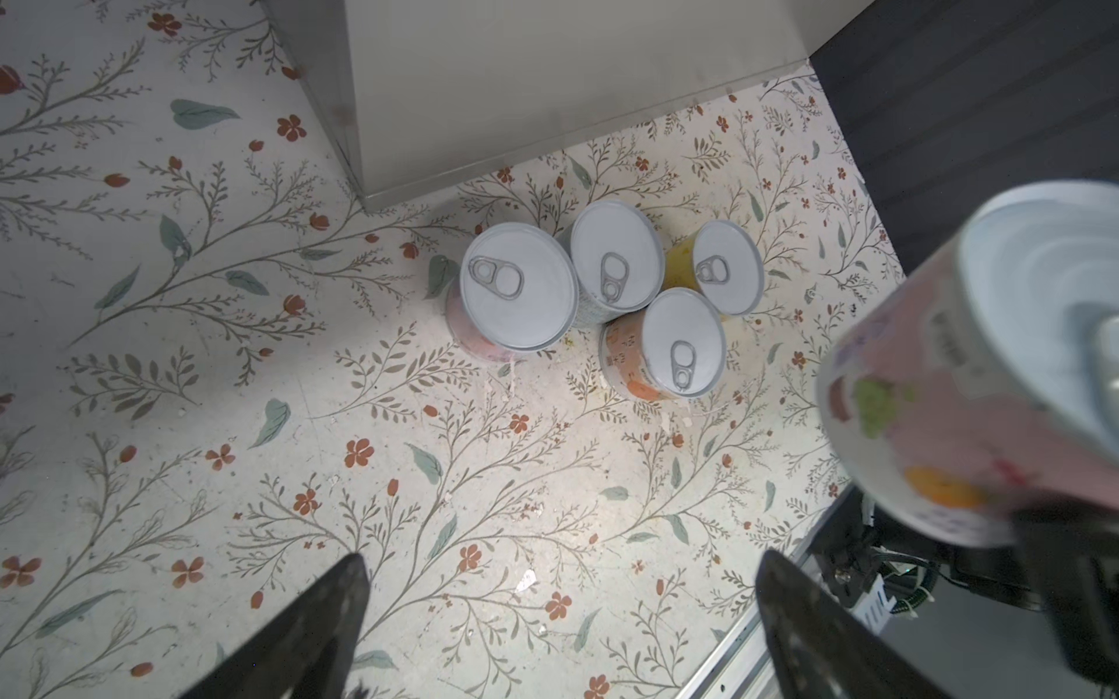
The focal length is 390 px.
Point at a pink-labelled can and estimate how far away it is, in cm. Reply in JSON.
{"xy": [969, 387], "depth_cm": 8.6}
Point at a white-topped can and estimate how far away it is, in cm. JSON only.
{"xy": [514, 295], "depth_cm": 23.5}
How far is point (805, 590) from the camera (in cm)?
7.9
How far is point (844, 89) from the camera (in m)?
0.546
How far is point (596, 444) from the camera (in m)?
0.309
